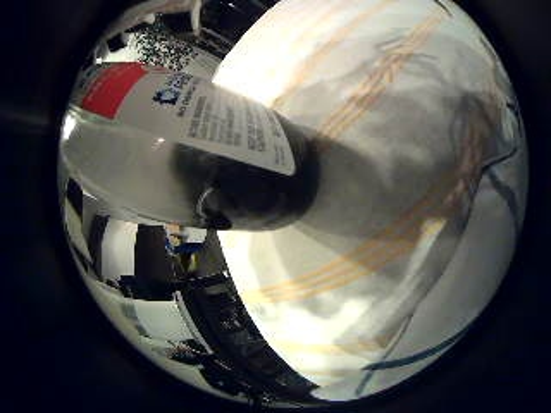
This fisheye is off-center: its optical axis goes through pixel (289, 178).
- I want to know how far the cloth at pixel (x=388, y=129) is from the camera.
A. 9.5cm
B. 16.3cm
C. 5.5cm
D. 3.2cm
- C
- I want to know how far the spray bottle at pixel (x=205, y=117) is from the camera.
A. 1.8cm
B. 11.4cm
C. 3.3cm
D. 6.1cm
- C
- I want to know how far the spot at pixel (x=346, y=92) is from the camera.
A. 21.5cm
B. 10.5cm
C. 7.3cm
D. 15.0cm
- C
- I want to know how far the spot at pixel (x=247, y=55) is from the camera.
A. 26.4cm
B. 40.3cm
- A
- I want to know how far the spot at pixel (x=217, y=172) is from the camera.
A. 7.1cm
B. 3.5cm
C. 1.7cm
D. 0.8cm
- B
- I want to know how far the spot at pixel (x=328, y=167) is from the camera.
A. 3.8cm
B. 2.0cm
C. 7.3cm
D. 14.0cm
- C
